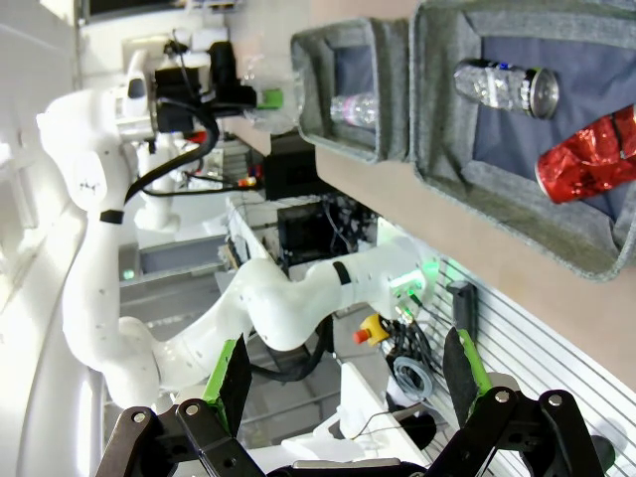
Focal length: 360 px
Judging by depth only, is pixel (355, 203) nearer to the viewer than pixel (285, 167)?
No.

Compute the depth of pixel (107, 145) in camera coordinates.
42.3 cm, roughly.

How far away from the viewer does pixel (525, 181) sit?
That's 35.3 cm.

